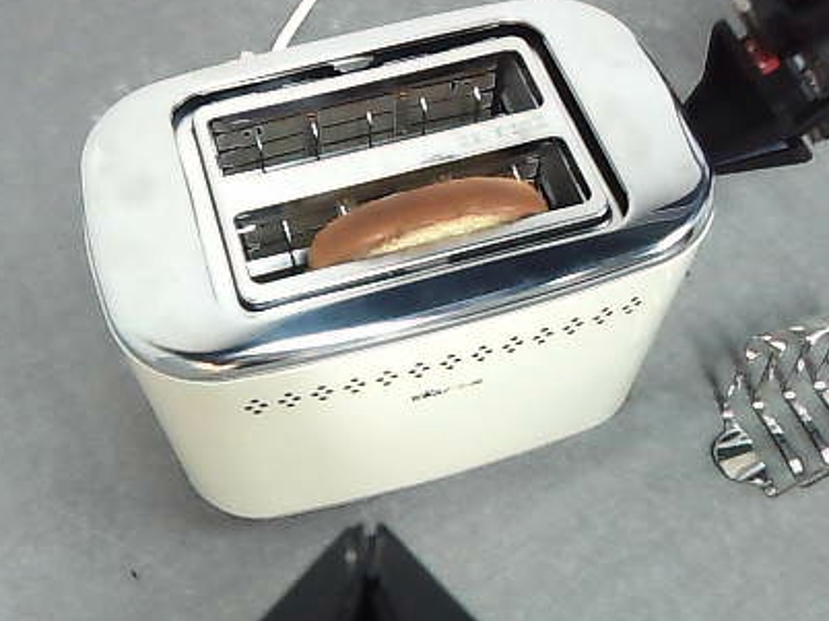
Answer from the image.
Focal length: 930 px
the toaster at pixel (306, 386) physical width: 0.242 m.
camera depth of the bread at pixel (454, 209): 0.357 m.
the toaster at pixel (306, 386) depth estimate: 0.362 m.
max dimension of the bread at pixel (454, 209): 0.091 m.
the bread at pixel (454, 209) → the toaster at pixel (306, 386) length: 0.089 m.
